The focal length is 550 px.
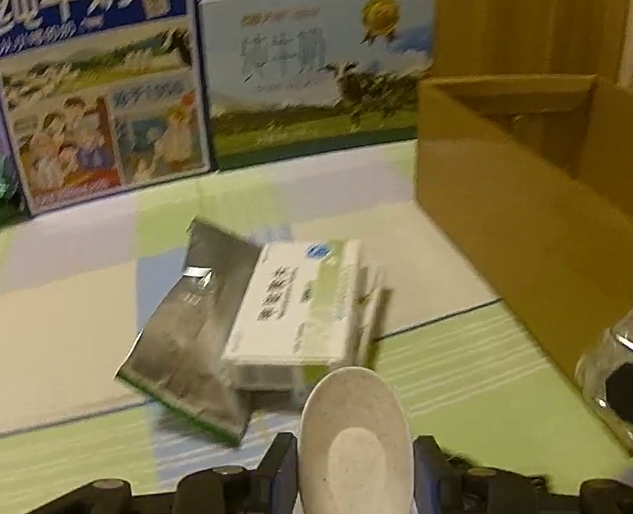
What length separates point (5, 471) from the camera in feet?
0.956

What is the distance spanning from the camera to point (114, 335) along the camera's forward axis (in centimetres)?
39.8

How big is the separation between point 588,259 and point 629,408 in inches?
7.10

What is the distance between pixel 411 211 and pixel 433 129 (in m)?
0.096

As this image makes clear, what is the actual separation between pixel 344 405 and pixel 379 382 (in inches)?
0.48

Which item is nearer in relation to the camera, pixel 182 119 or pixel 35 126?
pixel 35 126

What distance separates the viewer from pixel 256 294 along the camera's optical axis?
353 mm

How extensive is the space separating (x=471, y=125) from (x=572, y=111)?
203mm

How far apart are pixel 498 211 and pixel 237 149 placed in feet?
1.087

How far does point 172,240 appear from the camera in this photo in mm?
507

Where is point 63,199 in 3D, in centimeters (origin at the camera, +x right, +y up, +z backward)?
(-28.2, 6.9, -56.9)

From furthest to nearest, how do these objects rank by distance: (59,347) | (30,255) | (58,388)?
(30,255)
(59,347)
(58,388)

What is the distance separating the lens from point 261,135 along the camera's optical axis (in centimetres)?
61.7

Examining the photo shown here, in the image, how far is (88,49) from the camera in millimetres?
500

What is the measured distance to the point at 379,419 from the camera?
0.503 ft

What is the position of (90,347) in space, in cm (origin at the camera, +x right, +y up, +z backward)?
(-17.2, -6.5, -38.9)

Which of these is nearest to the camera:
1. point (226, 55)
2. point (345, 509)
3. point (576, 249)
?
point (345, 509)

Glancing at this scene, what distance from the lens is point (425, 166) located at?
501 mm

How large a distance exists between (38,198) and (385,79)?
41.9 cm

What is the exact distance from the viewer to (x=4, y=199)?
1.789ft

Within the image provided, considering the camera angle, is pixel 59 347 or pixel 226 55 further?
pixel 226 55

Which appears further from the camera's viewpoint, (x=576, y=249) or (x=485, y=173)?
(x=485, y=173)

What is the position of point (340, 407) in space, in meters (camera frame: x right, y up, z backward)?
(0.007, -0.043, -0.155)
